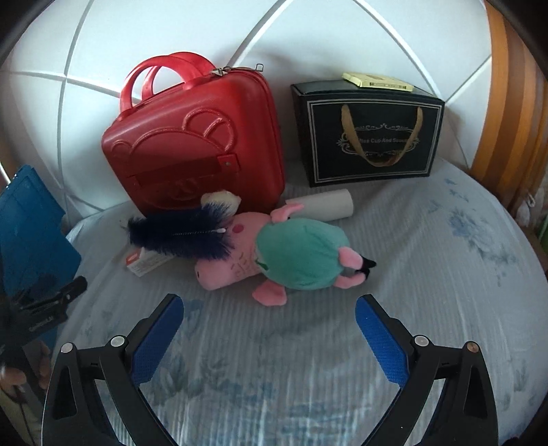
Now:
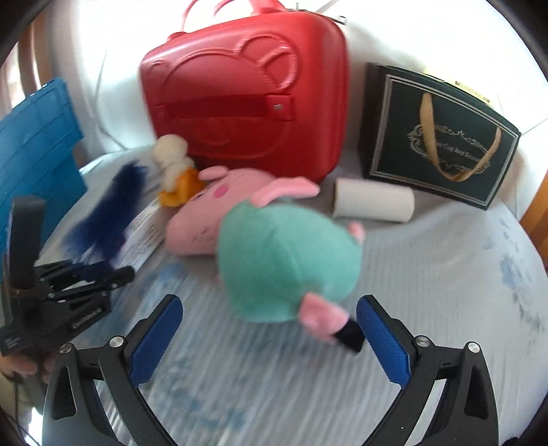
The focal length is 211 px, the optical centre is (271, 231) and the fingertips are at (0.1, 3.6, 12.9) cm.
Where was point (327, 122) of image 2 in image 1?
[267, 164]
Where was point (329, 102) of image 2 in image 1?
[265, 148]
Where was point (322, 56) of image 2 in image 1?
[251, 115]
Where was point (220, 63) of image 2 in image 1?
[172, 138]
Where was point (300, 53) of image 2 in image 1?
[233, 119]
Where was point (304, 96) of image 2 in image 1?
[244, 151]
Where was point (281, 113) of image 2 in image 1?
[231, 167]
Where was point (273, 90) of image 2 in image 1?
[220, 152]
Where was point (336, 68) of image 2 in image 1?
[264, 119]
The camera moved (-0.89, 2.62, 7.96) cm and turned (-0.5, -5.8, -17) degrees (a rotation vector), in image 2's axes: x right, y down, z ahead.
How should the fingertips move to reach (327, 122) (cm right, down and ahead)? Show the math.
Same point in image 1: (267, 164)
Lens distortion: too large to triangulate
Depth by eye ≈ 19.4 cm
Right of the camera ≈ 5.9 cm
Down from the camera ≈ -11.3 cm
Offset = (right, down, depth) − fingertips = (5.9, -11.3, 19.4) − (0.1, 3.6, 12.9) = (5.8, -14.9, 6.5) cm
Between the fingers? no
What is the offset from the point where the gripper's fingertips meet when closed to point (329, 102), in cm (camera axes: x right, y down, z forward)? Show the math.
Same point in image 1: (265, 148)
Lens distortion: too large to triangulate
Depth by eye ≈ 17.8 cm
Right of the camera ≈ 5.9 cm
Down from the camera ≈ -13.0 cm
Offset = (right, down, depth) − fingertips = (5.9, -13.0, 17.8) − (0.1, 3.6, 12.9) = (5.8, -16.6, 4.9) cm
Between the fingers? no
